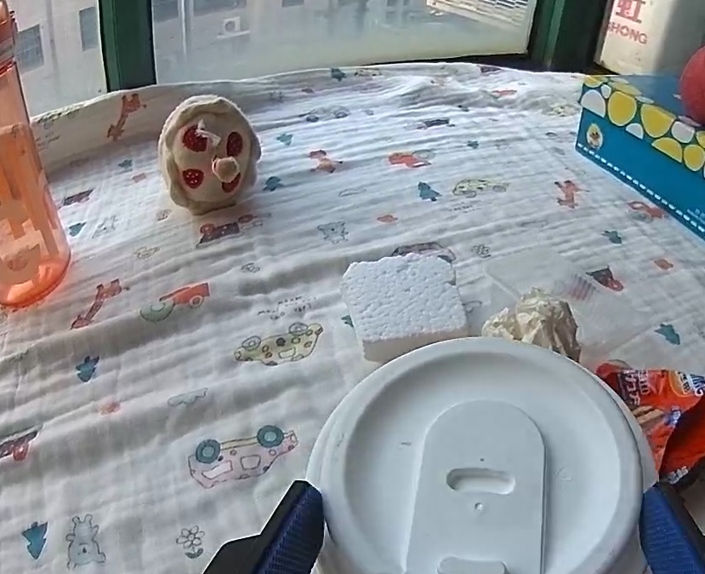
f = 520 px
Input: When you look at this photo, can you tell me which of the two, the spot at x=181, y=240 or the spot at x=417, y=462, is positioned farther away from the camera that took it? Use a full sentence.
Output: Of the spot at x=181, y=240 and the spot at x=417, y=462, the more distant from the viewpoint is the spot at x=181, y=240.
Input: Does the camera see the spot at x=101, y=555 at a greater distance than the spot at x=438, y=305? Return a boolean.
Output: False
Input: Please tell me the depth of the spot at x=288, y=552 as seen from the camera. Use a full sentence.
Output: In this image, the depth of the spot at x=288, y=552 is roughly 9.4 cm.
